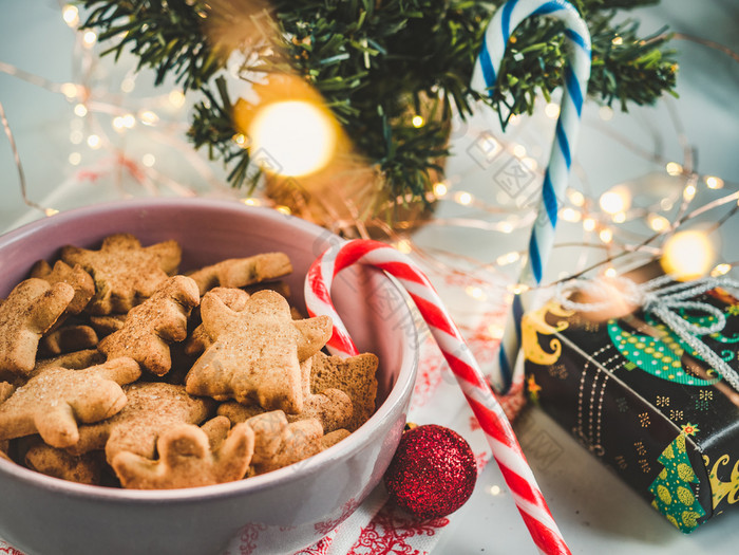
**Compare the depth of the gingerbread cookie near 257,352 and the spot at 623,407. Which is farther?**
Between the spot at 623,407 and the gingerbread cookie near 257,352, the one that lies farther from the camera is the spot at 623,407.

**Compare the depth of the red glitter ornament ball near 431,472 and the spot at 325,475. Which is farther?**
Between the spot at 325,475 and the red glitter ornament ball near 431,472, the one that lies farther from the camera is the red glitter ornament ball near 431,472.

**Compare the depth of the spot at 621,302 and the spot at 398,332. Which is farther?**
Between the spot at 398,332 and the spot at 621,302, the one that lies farther from the camera is the spot at 621,302.

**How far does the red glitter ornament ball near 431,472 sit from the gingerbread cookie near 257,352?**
A string stretched from the gingerbread cookie near 257,352 to the red glitter ornament ball near 431,472 would measure 75mm.

